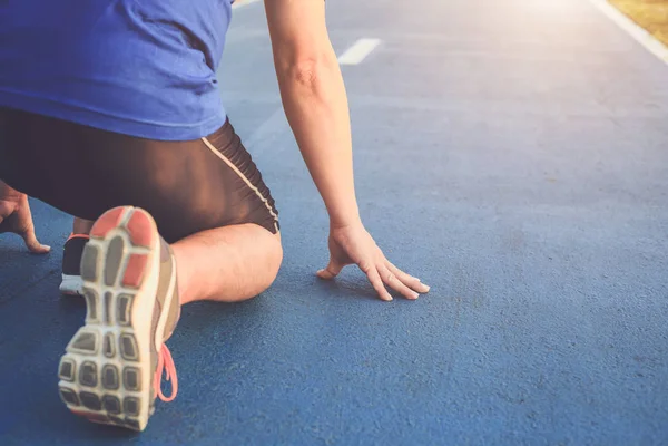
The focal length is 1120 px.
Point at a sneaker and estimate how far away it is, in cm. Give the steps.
Pixel: (123, 322)
Edge pixels: (111, 423), (136, 209)
Size in the image = √((136 - 111)² + (423 - 209)²) = 215 px
True size ≈ 27.0 cm
Distance from the camera = focal length × true size / size in the image = 1120 × 27.0 / 215 = 140.7 cm
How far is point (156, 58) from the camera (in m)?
1.508
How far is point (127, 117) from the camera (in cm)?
149.8
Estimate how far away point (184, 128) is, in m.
1.547
